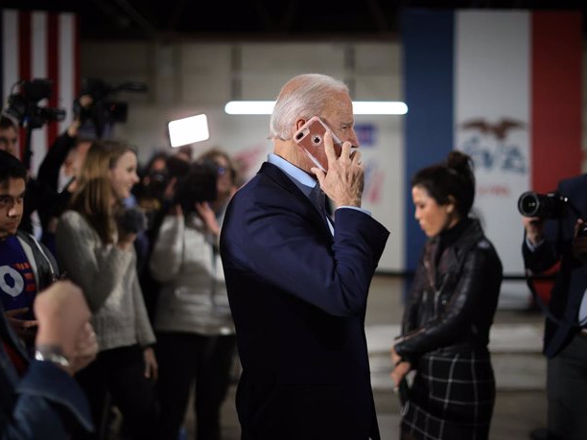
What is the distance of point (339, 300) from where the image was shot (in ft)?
5.27

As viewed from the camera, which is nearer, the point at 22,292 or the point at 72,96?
the point at 22,292

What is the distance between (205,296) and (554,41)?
15.6ft

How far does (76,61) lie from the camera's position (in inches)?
265

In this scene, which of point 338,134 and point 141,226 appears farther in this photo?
point 141,226

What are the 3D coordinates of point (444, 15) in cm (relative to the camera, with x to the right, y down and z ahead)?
(138, -186, 703)

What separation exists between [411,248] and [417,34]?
196 cm

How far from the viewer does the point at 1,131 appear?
3.18m

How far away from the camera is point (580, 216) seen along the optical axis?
2.86 metres

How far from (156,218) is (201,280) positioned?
0.40 m

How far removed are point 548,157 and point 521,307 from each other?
5.88 ft

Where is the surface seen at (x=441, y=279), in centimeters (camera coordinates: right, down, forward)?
(57, 23, 298)

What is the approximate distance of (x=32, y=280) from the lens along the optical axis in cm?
240

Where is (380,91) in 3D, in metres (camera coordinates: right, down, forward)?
(1.36, -2.01, 12.10)

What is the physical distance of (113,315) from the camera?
129 inches

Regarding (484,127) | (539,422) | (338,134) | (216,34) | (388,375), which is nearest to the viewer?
(338,134)

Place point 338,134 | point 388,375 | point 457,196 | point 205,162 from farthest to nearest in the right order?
point 388,375 → point 205,162 → point 457,196 → point 338,134

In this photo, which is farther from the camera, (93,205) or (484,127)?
(484,127)

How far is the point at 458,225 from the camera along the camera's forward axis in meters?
3.01

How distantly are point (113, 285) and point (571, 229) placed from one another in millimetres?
1867

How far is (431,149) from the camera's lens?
23.0ft

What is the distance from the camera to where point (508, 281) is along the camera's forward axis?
7846mm

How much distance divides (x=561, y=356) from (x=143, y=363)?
1.75 m
